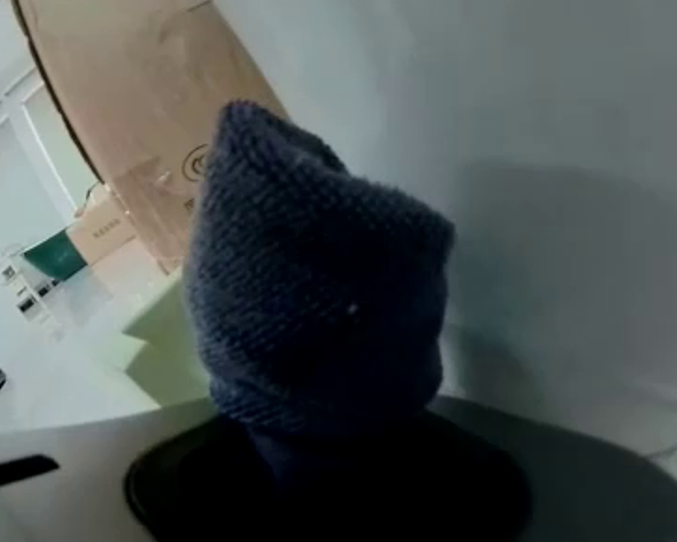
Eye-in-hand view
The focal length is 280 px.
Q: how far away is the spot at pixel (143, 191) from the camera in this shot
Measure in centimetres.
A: 31.0 centimetres
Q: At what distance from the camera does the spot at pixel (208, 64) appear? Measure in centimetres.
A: 26.8 centimetres
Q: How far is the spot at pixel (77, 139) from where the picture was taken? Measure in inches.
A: 10.3 inches
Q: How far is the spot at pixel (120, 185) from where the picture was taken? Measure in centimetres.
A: 29.9 centimetres
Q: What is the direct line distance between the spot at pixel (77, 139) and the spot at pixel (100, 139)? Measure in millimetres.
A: 39 millimetres
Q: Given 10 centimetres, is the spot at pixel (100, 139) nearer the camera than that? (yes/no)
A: no
